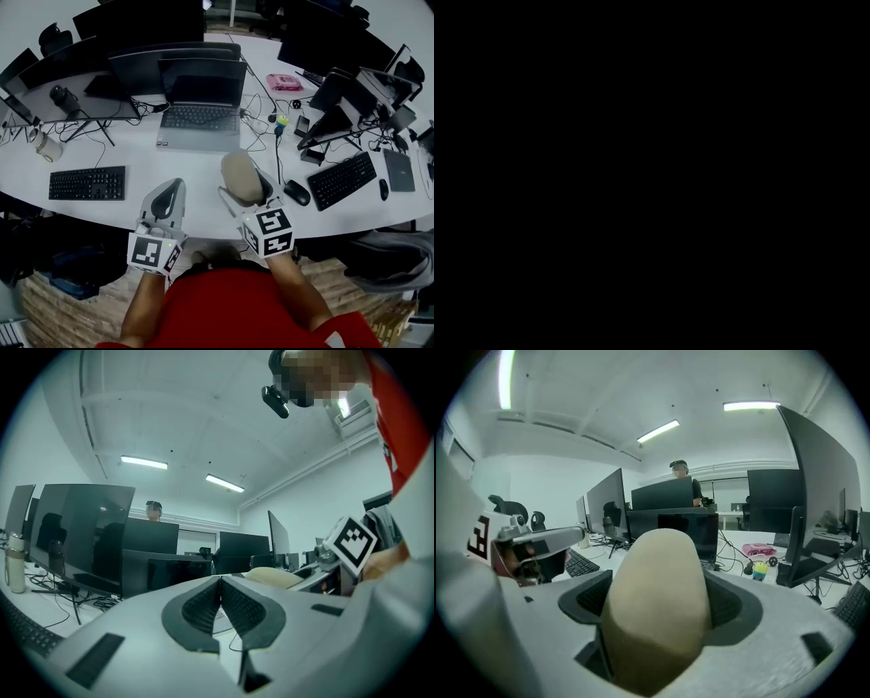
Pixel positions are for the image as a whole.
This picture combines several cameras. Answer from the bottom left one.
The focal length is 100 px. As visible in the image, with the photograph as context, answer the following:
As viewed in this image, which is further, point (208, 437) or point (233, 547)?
point (208, 437)

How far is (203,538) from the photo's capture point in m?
3.67

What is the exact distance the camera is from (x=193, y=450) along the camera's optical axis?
2238 millimetres

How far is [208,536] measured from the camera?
12.368 feet

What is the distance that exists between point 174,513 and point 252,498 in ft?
8.78

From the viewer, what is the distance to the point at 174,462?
249.0 centimetres

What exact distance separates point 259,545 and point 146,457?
345.8cm

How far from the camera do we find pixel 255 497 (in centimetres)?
325.0

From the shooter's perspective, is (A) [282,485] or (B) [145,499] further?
(B) [145,499]

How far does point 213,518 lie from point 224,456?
2.04 metres

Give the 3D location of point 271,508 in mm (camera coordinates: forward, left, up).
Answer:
(2871, -1612, 451)

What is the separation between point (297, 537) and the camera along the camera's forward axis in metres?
2.06

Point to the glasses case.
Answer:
(275,578)

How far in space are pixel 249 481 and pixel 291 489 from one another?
1.31 meters

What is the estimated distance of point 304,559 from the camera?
1192 millimetres

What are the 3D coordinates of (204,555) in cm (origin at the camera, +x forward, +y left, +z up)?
(252.6, 33.5, -81.7)

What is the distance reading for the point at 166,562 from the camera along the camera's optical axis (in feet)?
1.43

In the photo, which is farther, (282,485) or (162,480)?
(162,480)
